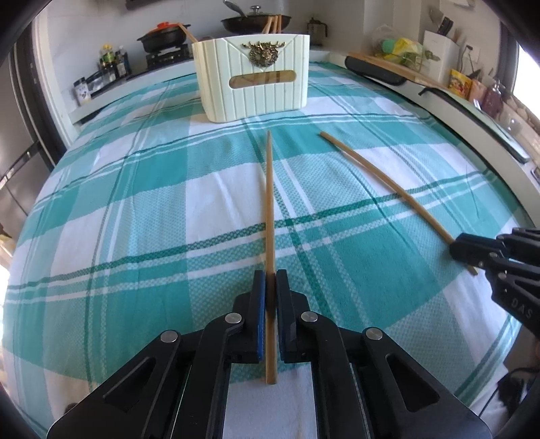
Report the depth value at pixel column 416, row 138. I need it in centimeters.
The depth is 24.7 centimeters.
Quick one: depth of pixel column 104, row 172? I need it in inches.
That's 8.5 inches.
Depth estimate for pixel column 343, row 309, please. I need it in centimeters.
Estimated at 11.2 centimeters.
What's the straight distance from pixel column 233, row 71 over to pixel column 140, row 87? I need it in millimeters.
Looks like 552 millimeters.
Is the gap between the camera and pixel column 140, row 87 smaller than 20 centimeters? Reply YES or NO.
NO
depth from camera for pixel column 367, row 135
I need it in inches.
I'd say 9.5 inches.
